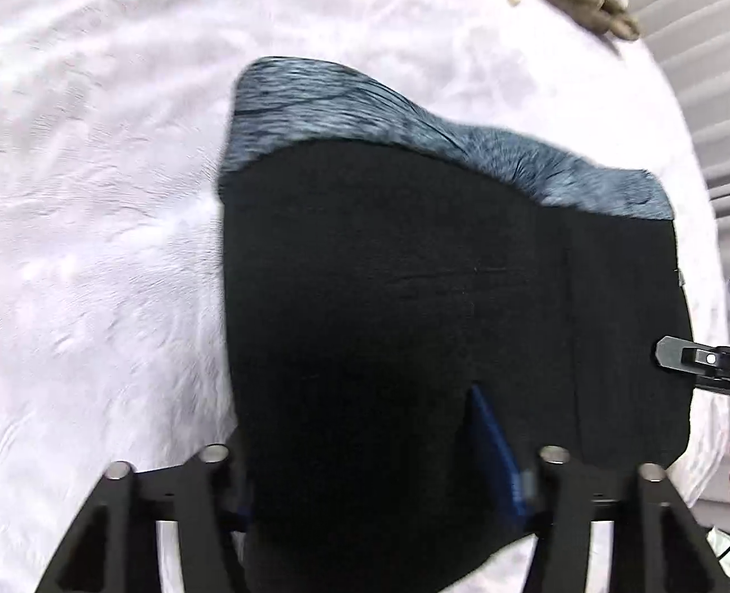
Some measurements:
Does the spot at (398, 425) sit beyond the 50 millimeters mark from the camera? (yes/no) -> Yes
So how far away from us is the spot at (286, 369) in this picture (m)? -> Approx. 0.110 meters
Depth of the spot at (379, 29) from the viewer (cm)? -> Approx. 18.1 centimeters
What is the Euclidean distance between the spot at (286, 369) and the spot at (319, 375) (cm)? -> Approx. 1.1 centimeters
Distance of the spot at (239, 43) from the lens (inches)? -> Approx. 5.9 inches
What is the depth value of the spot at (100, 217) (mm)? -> Approx. 124 millimeters
